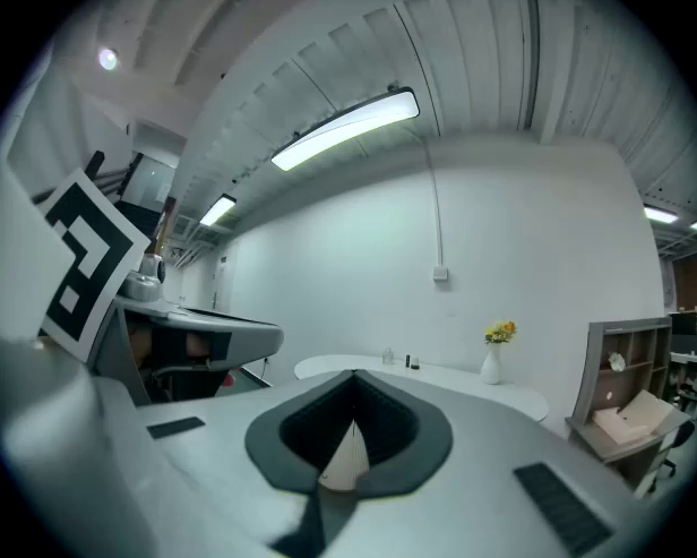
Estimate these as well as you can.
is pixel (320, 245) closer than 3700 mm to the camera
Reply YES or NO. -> YES
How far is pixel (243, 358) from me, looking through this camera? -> roughly 4.5 in
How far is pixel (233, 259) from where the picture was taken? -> roughly 108.0 in
